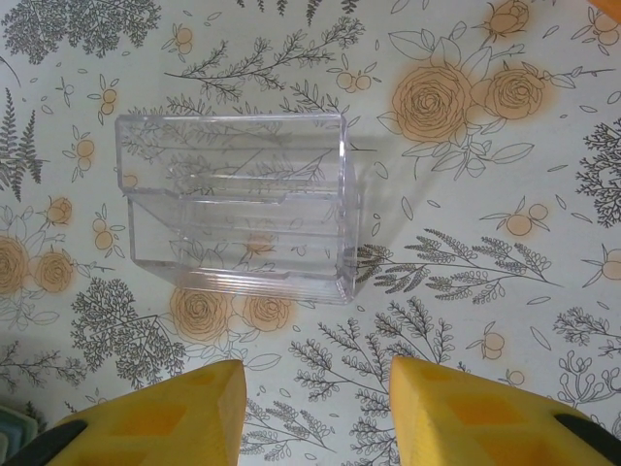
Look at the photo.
* **which nearer point column 422, row 392 vs point column 311, row 346:** point column 422, row 392
* **distance camera to point column 235, row 298 (cm):** 21.9
* **depth to point column 178, row 28 (cm):** 23.1
* **sensor-to-point column 354, row 252 distance (cm):** 20.3
* **point column 193, row 191 camera depth (cm):** 22.6
* **point column 428, row 118 distance from lens (cm):** 20.0
